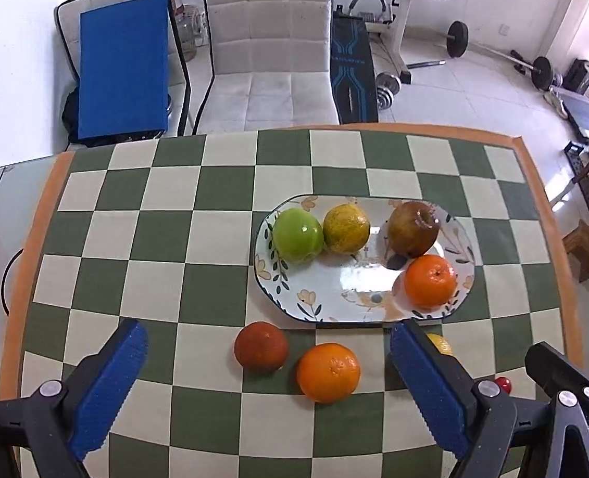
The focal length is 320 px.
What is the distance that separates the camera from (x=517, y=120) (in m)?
1.575

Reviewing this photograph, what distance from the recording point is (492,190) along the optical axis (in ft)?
1.440

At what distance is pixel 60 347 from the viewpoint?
31.3cm

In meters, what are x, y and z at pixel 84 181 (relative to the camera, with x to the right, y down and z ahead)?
(-0.330, -0.090, 0.419)

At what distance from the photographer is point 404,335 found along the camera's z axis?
103 millimetres

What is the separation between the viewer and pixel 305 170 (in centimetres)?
43.6

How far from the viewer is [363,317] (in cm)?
33.1

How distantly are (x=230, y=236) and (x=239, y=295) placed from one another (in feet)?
0.252

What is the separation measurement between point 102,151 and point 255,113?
0.539 metres

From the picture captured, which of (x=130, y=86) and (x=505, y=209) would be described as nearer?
(x=505, y=209)

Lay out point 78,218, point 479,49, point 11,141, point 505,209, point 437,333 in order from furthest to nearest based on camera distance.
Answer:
point 479,49, point 11,141, point 505,209, point 78,218, point 437,333

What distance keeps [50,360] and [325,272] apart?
376 millimetres

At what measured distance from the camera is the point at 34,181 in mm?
417

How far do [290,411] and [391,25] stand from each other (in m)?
2.109

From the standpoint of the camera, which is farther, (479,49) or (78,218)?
(479,49)

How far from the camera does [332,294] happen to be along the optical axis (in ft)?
1.169

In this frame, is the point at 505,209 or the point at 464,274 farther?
the point at 505,209

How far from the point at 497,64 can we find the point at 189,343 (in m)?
2.752

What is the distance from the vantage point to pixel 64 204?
0.400 m

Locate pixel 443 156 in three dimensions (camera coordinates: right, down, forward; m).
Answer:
(0.242, -0.129, 0.460)

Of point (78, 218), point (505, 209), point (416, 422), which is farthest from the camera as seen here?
point (505, 209)

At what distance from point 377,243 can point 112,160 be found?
41.5 centimetres

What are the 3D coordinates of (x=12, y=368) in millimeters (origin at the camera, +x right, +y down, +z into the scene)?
(-390, 190, 287)
